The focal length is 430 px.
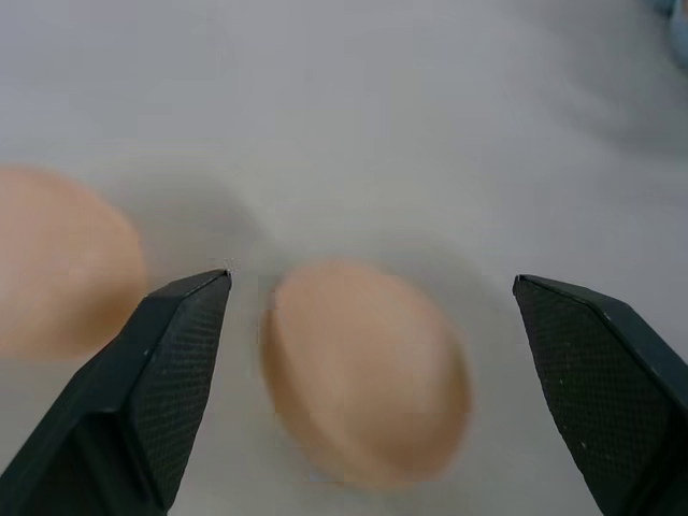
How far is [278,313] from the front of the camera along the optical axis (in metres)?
0.089

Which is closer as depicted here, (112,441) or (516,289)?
(112,441)

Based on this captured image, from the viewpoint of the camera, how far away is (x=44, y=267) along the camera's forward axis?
0.086 m

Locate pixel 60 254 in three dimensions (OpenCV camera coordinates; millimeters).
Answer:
(-60, -1, 88)

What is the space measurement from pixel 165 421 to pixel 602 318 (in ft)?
0.239

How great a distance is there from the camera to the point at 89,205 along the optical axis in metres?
0.097

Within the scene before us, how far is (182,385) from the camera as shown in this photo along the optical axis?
7.1cm

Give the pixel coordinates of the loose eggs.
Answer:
(366, 370)

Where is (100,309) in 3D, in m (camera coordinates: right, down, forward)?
(-0.052, 0.011, 0.090)

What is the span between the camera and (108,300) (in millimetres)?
91

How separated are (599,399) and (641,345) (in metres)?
0.012

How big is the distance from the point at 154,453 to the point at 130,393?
0.037 feet

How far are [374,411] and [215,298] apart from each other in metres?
0.040

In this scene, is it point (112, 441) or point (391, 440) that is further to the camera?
point (391, 440)

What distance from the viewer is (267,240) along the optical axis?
4.93 inches

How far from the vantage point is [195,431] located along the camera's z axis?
78 millimetres

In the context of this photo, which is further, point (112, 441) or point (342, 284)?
point (342, 284)

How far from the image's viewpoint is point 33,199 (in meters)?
0.092
